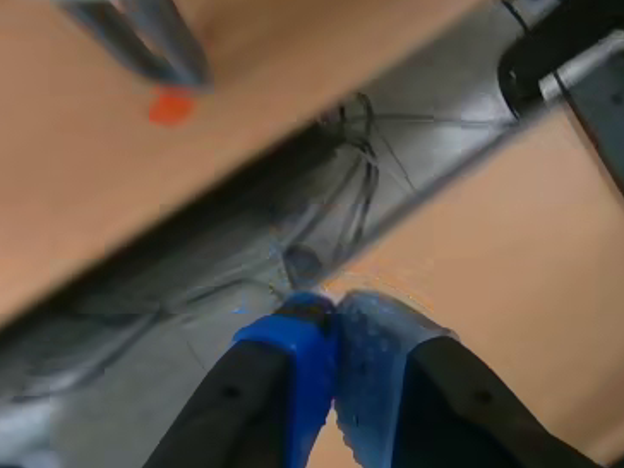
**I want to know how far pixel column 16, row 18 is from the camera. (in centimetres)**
39.9 centimetres or so.

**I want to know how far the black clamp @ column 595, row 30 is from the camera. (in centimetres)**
40.6 centimetres or so.

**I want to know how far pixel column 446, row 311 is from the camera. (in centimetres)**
38.3 centimetres or so.

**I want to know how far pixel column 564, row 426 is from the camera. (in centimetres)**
38.2 centimetres or so.

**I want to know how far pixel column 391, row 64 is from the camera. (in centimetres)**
40.6 centimetres or so.

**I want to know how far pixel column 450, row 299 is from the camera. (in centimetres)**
38.4 centimetres or so.

